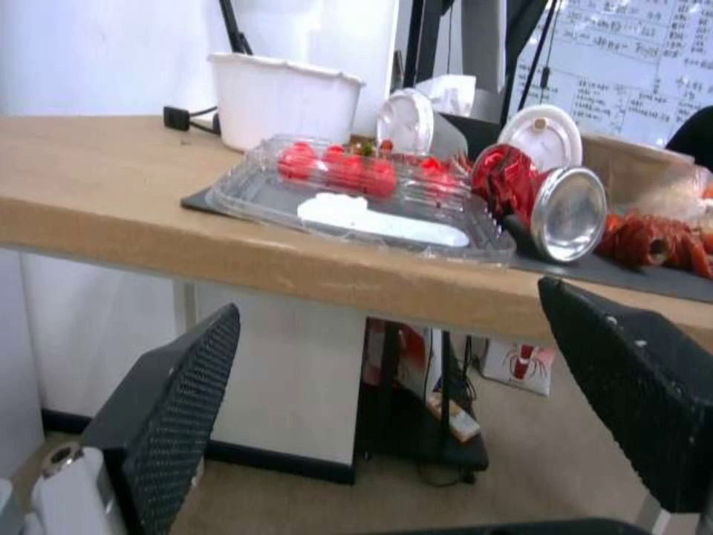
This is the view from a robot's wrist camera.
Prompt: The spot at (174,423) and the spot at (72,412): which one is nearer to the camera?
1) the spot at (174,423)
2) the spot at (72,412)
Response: 1) the spot at (174,423)

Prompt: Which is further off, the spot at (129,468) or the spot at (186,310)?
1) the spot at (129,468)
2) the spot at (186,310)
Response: 2) the spot at (186,310)

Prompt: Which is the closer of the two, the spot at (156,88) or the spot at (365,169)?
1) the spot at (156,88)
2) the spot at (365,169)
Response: 2) the spot at (365,169)

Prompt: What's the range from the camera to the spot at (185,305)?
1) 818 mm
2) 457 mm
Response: 1) 818 mm

